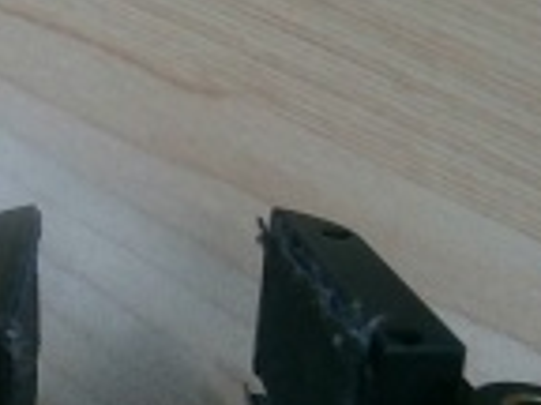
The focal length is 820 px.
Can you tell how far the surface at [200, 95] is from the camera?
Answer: 14.7 centimetres
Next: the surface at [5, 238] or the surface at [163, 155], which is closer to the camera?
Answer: the surface at [5, 238]
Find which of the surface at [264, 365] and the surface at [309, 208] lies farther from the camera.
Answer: the surface at [309, 208]
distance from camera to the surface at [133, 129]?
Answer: 14.0 centimetres
